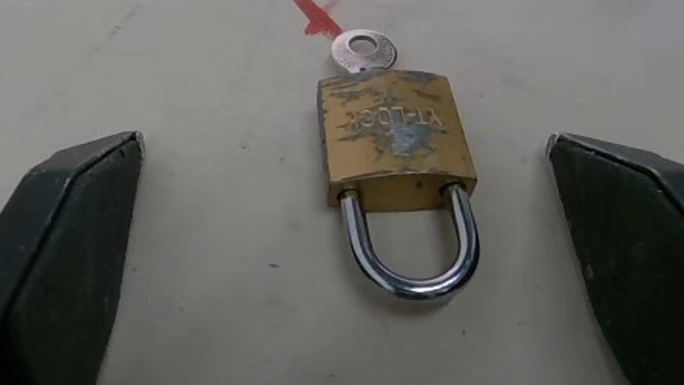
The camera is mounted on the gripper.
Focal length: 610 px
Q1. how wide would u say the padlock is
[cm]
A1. ~2.2 cm.

